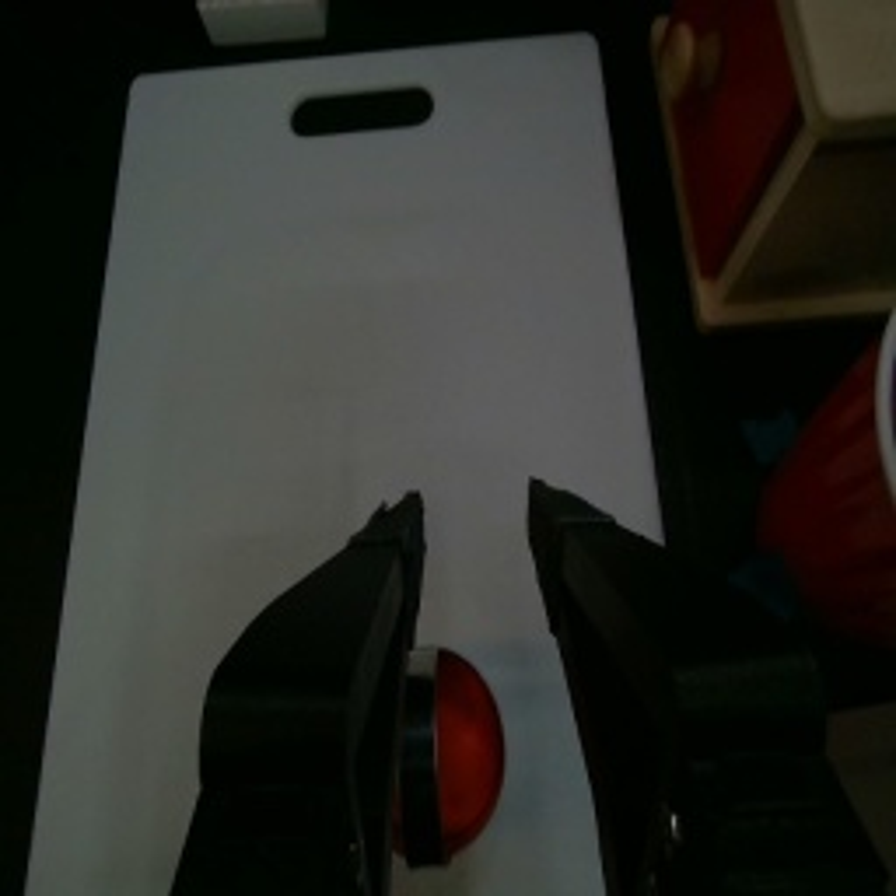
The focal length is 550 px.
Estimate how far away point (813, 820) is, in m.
0.065
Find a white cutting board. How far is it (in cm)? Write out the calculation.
Pixel: (299, 337)
Endpoints: (89, 437), (655, 510)
Size in the image = sqrt((655 - 89)**2 + (510 - 437)**2) = 571 px
True size ~ 26.2 cm
Depth = focal length * true size / size in the image = 550 * 26.2 / 571 = 25.2 cm
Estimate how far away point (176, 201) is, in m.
0.291
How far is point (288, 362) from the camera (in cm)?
26.3
